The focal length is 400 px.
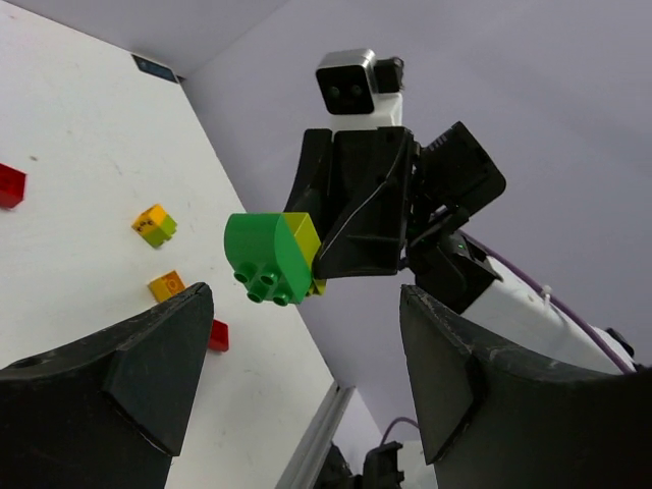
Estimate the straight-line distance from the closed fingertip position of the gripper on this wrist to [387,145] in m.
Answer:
0.155

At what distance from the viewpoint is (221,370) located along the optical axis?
0.531 meters

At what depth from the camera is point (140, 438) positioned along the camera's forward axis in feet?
0.302

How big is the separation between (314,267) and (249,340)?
1.407 ft

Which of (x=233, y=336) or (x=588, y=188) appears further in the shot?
(x=588, y=188)

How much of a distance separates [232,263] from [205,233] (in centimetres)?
45.9

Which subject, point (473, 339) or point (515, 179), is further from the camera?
point (515, 179)

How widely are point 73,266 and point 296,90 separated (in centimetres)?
53.7

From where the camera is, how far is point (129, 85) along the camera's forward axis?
24.84 inches

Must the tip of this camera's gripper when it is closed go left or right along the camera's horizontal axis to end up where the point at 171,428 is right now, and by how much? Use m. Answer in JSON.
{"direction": "left", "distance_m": 0.036}

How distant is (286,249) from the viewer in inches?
7.72

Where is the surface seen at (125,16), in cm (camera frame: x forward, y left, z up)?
(60.2, 29.3, 35.3)

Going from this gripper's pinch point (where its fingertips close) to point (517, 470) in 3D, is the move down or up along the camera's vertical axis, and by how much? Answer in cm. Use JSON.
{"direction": "down", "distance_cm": 2.0}

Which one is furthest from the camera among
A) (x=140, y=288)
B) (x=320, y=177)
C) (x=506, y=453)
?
(x=140, y=288)

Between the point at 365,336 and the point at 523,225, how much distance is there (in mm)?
371

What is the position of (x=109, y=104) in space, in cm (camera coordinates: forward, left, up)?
(56.8, 29.9, 20.6)

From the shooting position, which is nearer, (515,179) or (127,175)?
(127,175)

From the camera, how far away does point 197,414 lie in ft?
1.517

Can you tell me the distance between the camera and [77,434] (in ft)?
0.224

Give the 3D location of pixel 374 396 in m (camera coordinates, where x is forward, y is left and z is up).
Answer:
(0.855, -0.120, -0.318)

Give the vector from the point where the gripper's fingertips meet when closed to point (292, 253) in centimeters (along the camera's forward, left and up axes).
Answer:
(5.1, 0.7, 1.4)

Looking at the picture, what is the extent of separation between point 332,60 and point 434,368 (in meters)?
0.253

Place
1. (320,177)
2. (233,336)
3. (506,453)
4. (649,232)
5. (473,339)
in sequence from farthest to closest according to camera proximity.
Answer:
(649,232)
(233,336)
(320,177)
(473,339)
(506,453)

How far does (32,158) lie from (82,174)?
0.181 ft

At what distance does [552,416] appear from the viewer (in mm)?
52

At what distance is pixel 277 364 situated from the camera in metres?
0.652

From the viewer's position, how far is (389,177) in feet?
0.855
